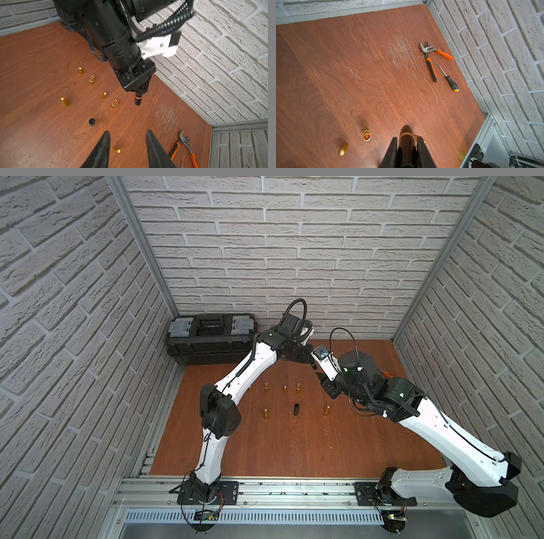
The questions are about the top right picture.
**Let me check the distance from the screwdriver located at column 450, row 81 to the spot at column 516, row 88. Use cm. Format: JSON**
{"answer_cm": 29.9}

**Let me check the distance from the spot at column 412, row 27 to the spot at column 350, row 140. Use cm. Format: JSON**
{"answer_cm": 46.8}

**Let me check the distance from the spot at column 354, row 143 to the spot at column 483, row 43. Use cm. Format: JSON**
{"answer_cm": 64.1}

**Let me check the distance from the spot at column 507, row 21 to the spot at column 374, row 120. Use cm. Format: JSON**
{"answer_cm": 59.8}

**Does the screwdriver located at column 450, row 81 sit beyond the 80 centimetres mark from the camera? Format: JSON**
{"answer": false}

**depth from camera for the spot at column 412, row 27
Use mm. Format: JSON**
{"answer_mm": 435}

